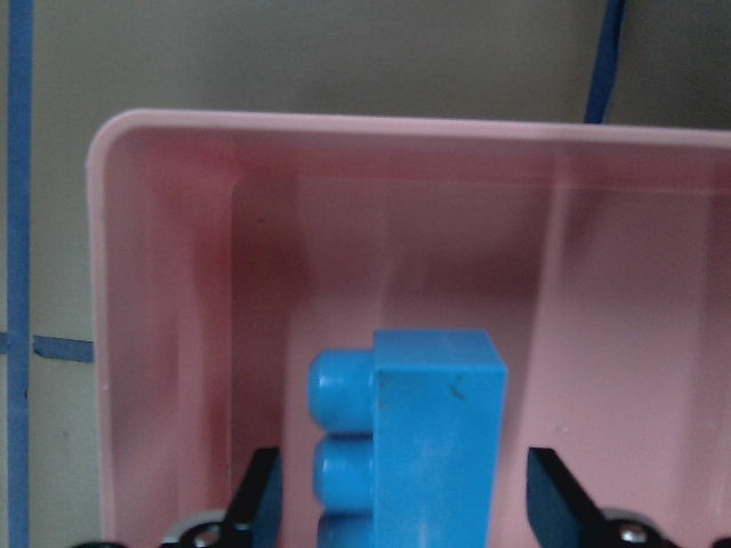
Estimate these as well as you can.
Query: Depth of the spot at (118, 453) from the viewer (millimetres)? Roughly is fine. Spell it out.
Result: One hundred forty-eight millimetres.
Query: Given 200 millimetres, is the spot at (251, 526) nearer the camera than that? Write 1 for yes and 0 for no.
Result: 1
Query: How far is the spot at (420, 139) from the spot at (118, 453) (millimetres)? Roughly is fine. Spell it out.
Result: One hundred nineteen millimetres.
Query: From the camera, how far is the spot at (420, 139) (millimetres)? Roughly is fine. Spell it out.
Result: One hundred thirty-five millimetres.
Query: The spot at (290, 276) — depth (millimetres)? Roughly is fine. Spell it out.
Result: Two hundred thirty-eight millimetres.
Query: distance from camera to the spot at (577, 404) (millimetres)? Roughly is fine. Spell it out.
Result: Two hundred forty-nine millimetres.
